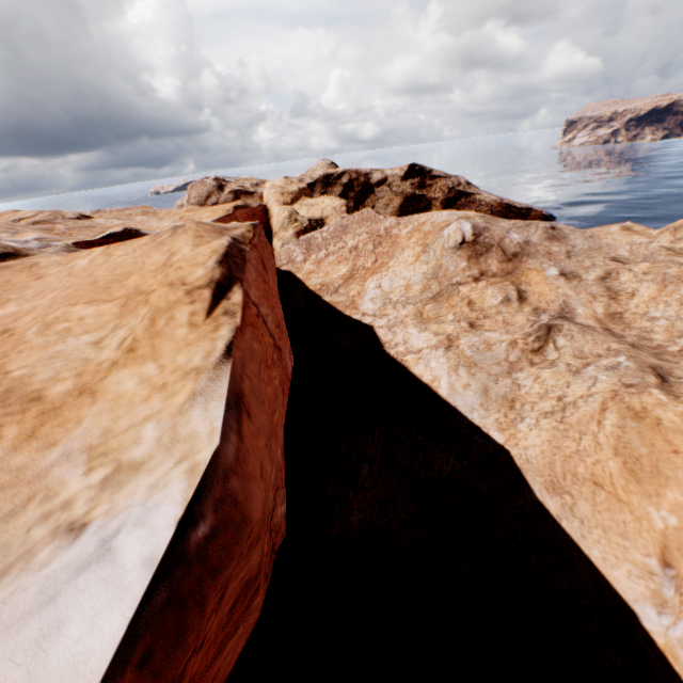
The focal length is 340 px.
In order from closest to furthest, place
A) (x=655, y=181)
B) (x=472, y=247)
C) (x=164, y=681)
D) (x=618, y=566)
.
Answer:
(x=164, y=681)
(x=618, y=566)
(x=472, y=247)
(x=655, y=181)

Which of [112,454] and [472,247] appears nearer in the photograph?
[112,454]

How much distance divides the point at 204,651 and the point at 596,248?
77.0 ft

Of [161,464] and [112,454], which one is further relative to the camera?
[112,454]

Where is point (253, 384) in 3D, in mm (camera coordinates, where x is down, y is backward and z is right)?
(569, -4496, -1159)

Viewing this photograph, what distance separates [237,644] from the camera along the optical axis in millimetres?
4477

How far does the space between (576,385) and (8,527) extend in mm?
14096

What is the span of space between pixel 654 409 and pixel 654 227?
45.7 meters

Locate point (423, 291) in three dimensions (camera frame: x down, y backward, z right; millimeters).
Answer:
(-2840, -19547, 4673)

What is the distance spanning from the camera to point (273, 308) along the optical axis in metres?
7.46

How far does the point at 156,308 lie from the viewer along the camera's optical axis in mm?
5320

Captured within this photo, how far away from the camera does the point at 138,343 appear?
4770 millimetres

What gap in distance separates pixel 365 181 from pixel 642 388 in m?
45.3

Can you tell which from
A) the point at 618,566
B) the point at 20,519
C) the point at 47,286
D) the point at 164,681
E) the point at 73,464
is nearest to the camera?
the point at 164,681

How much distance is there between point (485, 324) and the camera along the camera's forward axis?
54.1ft

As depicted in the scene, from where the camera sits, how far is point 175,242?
7191mm

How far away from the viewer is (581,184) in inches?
2825

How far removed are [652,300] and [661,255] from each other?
12.0ft

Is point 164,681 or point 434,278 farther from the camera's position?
point 434,278

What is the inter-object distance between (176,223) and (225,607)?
35406 mm

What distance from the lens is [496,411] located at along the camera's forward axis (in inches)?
499

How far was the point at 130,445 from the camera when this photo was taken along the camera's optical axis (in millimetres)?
3520

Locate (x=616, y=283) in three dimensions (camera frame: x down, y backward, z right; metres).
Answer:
(-2.78, -16.30, 13.11)
